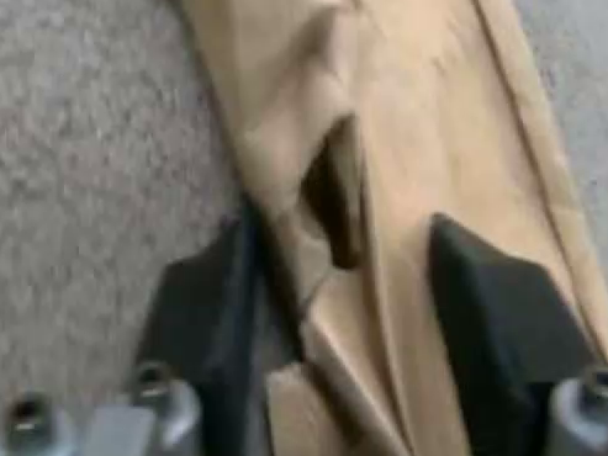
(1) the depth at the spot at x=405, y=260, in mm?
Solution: 140mm
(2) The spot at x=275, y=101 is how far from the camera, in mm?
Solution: 140mm
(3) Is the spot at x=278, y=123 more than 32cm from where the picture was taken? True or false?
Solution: false
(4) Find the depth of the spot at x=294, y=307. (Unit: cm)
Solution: 13.7cm
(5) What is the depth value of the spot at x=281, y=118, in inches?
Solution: 5.5in
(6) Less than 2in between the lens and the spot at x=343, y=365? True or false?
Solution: false
